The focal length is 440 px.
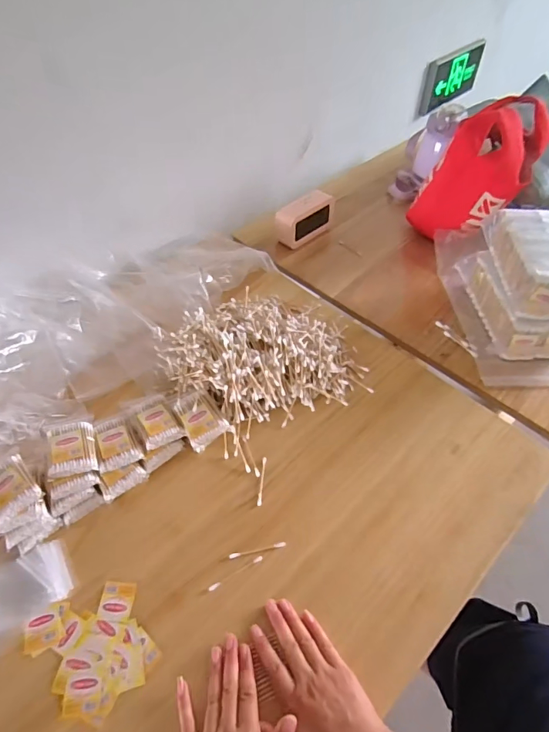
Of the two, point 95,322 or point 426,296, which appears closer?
point 95,322

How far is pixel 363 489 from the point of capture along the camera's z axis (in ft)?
1.991

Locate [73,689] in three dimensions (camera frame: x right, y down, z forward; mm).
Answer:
(-218, 350, 469)

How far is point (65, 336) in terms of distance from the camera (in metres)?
0.704

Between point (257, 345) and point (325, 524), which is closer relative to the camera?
point (325, 524)

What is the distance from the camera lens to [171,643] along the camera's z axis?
496 mm

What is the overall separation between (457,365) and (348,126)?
1238mm

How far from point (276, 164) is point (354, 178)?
0.670 feet

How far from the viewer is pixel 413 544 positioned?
55.6 centimetres

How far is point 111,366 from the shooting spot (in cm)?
75.5

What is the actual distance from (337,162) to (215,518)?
4.853 ft

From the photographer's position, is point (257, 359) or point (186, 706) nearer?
point (186, 706)

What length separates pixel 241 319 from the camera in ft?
2.357

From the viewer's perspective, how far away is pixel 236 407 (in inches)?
25.26

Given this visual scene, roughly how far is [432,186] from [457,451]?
1.945 ft

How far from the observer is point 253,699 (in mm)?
444

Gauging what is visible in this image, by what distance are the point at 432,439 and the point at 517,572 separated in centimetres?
59.1

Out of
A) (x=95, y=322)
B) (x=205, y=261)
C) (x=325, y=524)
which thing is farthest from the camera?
(x=205, y=261)

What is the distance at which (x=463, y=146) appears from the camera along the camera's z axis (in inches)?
34.21

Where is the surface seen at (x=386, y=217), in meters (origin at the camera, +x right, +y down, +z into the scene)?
(0.265, -0.351, 1.061)

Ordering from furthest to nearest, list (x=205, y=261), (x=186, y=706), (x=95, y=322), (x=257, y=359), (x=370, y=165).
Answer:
(x=370, y=165), (x=205, y=261), (x=95, y=322), (x=257, y=359), (x=186, y=706)

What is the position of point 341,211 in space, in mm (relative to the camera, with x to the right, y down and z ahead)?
(160, -365, 1062)

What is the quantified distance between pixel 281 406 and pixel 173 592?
0.295 meters
